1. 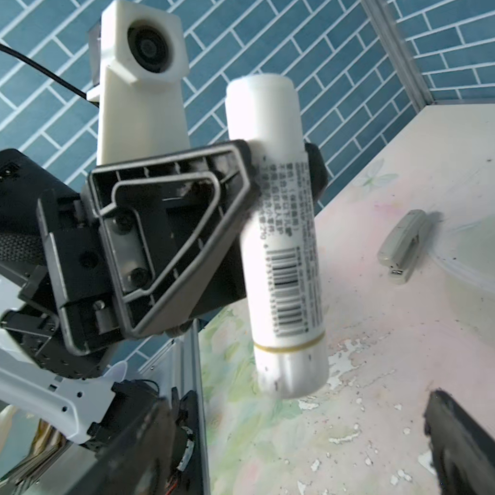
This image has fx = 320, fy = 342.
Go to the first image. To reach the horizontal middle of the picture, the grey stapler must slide left.
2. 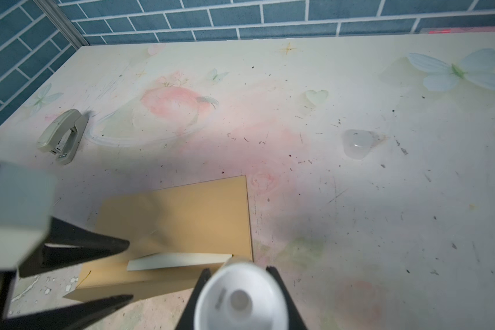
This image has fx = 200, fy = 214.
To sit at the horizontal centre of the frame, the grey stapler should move right.
